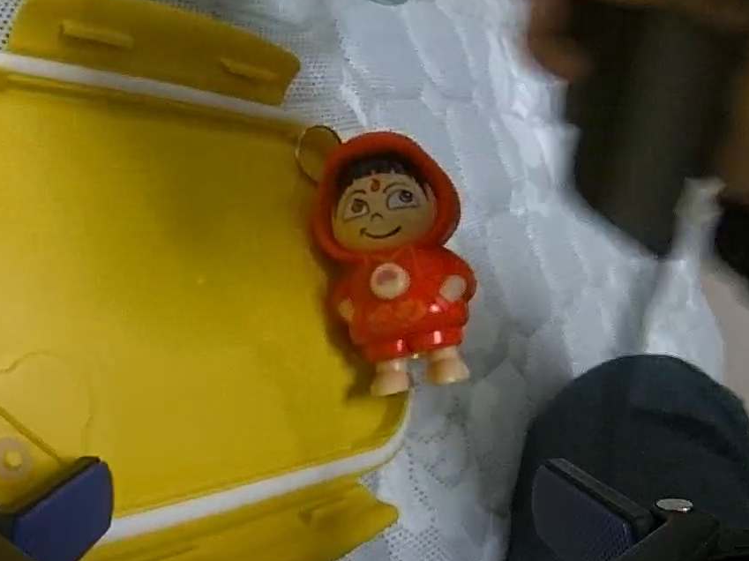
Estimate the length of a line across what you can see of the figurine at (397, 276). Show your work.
Real size: about 7.8 cm
Edges: (370, 133), (413, 356)
Apparent size = sqrt((413 - 370)^2 + (356 - 133)^2) = 227 px
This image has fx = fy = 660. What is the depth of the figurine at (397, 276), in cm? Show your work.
Depth = focal length * real size / apparent size = 660 * 7.8 / 227 = 22.7 cm
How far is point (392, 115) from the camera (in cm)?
31.4
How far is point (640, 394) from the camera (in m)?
0.310
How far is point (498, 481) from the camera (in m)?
0.300
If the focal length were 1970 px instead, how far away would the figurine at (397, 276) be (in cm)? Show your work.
Depth = focal length * real size / apparent size = 1970 * 7.8 / 227 = 67.7 cm
